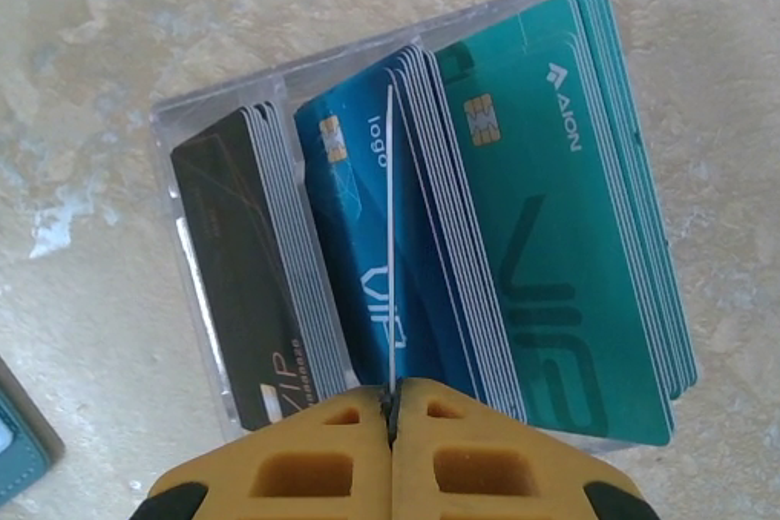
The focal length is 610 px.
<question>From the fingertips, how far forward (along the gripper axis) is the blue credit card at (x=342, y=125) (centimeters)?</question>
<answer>approx. 6.9 cm</answer>
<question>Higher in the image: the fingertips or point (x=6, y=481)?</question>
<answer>the fingertips</answer>
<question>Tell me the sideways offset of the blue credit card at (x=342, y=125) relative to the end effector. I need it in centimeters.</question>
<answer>1.3 cm left</answer>
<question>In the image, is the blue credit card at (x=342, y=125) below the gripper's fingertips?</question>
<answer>no</answer>
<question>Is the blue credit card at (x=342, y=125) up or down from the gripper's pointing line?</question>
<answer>up</answer>
